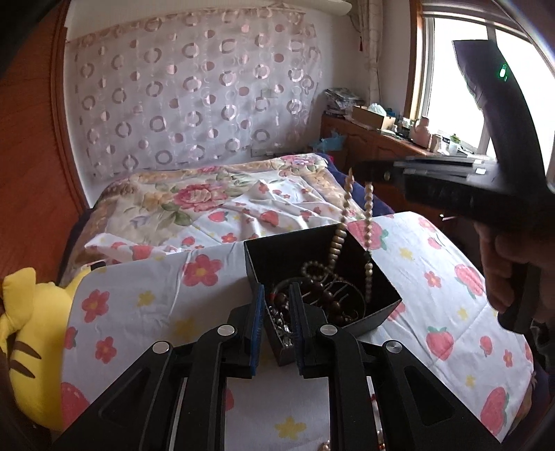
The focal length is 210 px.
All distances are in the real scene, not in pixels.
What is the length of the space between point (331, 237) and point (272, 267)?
3.29 inches

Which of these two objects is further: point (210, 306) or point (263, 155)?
point (263, 155)

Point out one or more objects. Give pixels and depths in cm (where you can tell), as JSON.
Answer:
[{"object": "yellow plush toy", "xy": [24, 350]}, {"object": "black jewelry box", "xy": [278, 257], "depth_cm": 25.2}, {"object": "pale bead necklace", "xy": [338, 239]}, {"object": "flowered sheet", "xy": [146, 305], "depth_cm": 21.7}]

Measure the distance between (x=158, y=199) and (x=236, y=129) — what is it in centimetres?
120.8

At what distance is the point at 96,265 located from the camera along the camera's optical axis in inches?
18.02

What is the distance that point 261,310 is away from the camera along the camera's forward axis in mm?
94

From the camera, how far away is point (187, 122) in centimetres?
154.7

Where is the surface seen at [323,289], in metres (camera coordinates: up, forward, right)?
(-0.056, 0.215, 0.048)

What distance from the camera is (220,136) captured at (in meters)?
1.75

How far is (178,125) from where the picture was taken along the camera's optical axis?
5.015 ft

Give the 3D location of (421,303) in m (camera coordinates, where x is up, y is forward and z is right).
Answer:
(-0.093, 0.234, 0.199)

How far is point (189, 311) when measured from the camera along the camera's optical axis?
0.724 ft

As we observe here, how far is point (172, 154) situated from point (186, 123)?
310 mm

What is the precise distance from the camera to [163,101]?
4.375 ft

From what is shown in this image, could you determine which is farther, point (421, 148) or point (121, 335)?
point (421, 148)

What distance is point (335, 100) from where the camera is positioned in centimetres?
173.9

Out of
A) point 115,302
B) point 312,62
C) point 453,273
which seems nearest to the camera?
point 115,302

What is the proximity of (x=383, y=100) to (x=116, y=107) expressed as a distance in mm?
2450
